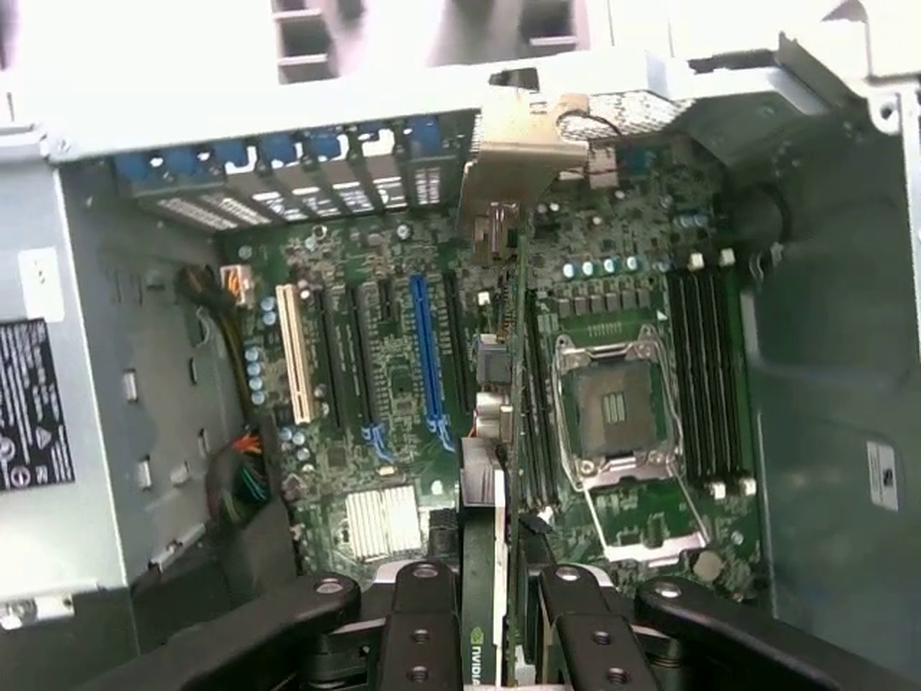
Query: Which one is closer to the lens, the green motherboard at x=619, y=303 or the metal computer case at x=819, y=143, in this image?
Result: The metal computer case.
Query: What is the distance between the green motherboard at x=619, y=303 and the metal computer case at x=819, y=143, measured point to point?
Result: 5 in.
